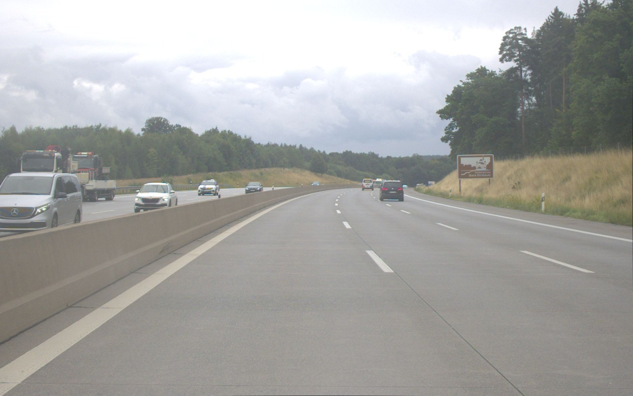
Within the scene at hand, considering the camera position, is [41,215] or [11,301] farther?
[41,215]

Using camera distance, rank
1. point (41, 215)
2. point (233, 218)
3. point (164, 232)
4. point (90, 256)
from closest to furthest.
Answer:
point (90, 256)
point (164, 232)
point (41, 215)
point (233, 218)

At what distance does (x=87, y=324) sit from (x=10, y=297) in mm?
1326

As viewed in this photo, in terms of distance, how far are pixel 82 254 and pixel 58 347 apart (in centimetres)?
403

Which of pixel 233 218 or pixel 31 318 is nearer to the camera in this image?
pixel 31 318

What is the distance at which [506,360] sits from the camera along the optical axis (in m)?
9.77

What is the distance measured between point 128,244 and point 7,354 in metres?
7.98

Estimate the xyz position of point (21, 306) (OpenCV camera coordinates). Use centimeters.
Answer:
(-284, 108, 1095)

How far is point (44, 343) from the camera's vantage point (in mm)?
10457

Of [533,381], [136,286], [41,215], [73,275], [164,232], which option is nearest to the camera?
[533,381]

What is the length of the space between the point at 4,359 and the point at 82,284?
4254 mm

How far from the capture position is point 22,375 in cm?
880

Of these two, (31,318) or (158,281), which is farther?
(158,281)

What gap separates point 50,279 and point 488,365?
17.2ft

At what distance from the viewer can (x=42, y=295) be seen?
11.8 metres

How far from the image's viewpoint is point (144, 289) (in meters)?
15.7

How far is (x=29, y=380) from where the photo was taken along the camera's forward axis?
8559mm

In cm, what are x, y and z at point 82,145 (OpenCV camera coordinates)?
(-1503, -314, 7334)

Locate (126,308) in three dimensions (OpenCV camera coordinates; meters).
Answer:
(-2.24, 1.35, 13.44)

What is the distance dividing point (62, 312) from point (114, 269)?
141 inches

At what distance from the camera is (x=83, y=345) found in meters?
10.4

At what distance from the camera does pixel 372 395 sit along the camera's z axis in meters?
8.10

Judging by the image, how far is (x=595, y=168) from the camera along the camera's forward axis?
259 feet
